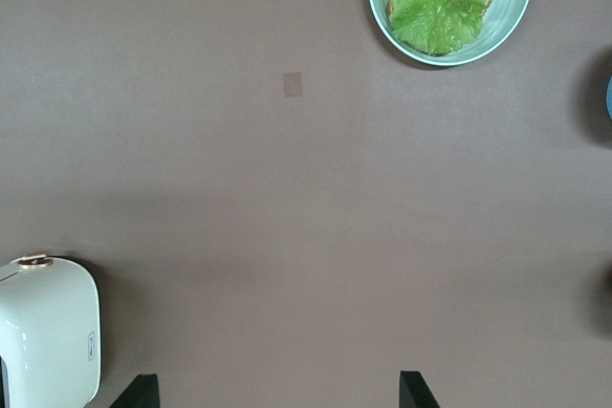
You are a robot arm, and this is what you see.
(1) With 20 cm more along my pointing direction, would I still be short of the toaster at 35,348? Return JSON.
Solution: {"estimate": true}
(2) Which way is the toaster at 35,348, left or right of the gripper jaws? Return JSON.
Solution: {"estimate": "left"}
